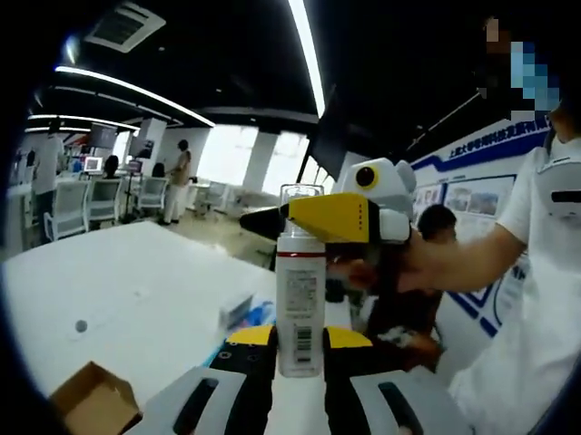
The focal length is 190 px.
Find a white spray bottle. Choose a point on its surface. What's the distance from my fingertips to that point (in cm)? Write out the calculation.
Where the fingertips would meet: pixel (295, 309), depth ≈ 12.4 cm
White spray bottle: pixel (301, 265), depth ≈ 9.6 cm
Ahead = object depth - fingertip depth = 9.6 - 12.4 = -2.8 cm
Right of the fingertips ≈ 0.4 cm
Down from the fingertips ≈ -3.6 cm
Total distance = √(ahead² + right² + down²) = √((-2.8)² + 0.4² + (-3.6)²) = 4.6 cm
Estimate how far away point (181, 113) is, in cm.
380.8
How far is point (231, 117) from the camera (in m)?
4.21
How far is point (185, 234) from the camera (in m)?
2.83
